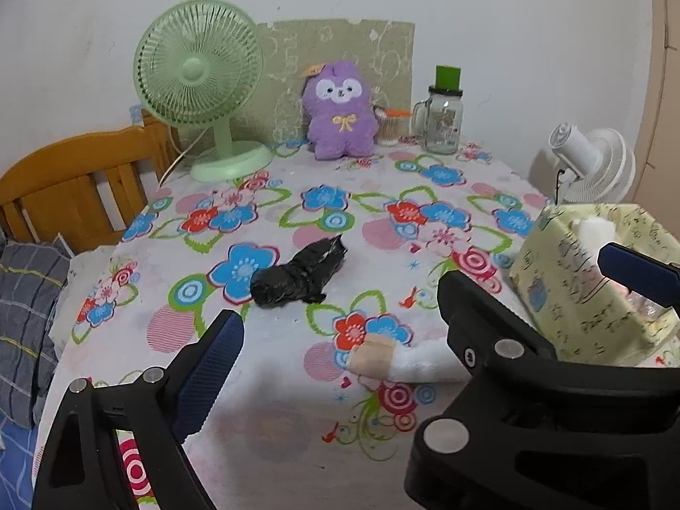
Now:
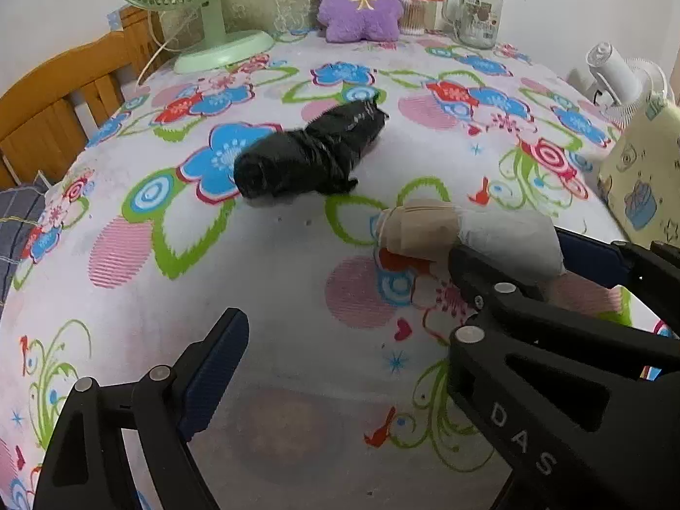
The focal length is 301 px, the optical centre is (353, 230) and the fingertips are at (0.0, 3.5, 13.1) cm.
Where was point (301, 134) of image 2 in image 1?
[289, 268]
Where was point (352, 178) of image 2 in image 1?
[323, 292]
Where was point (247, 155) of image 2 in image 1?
[258, 281]
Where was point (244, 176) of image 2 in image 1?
[257, 293]
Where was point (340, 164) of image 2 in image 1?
[315, 284]
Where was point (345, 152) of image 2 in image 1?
[318, 276]
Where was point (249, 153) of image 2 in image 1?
[259, 280]
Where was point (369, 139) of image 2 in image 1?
[334, 266]
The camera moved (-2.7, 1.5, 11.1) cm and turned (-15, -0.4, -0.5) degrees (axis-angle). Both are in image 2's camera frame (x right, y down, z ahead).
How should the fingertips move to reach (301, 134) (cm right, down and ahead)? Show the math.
Same point in image 1: (289, 268)
Lens distortion: too large to triangulate
Estimated depth ~ 15.4 cm
Right of the camera ~ -2.8 cm
Down from the camera ~ -5.1 cm
From the fingertips = (right, down, depth) - fingertips = (-2.8, -5.1, 15.4) - (0.0, 3.5, 13.1) = (-2.8, -8.6, 2.3) cm
Between the fingers? no
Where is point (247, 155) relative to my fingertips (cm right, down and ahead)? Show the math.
Same point in image 1: (258, 281)
Lens distortion: too large to triangulate
Estimated depth ~ 14.6 cm
Right of the camera ~ -5.5 cm
Down from the camera ~ -3.9 cm
From the fingertips = (right, down, depth) - fingertips = (-5.5, -3.9, 14.6) - (0.0, 3.5, 13.1) = (-5.5, -7.4, 1.5) cm
Between the fingers? no
